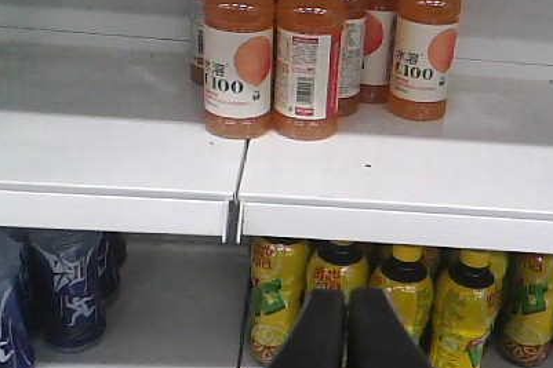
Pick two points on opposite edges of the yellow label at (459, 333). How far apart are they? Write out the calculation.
Actual span ≈ 5.4 cm
Endpoints: (433, 327), (485, 339)
Apparent span = √((485 − 433)² + (339 − 327)²) = 53 px
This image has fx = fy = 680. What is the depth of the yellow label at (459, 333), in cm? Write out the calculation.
Depth = focal length × actual span ÷ apparent span = 680 × 5.4 ÷ 53 = 69.3 cm
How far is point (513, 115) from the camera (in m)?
0.76
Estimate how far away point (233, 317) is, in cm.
86.9
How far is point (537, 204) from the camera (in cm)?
58.3
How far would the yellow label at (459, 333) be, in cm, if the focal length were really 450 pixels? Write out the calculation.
Depth = focal length × actual span ÷ apparent span = 450 × 5.4 ÷ 53 = 45.8 cm
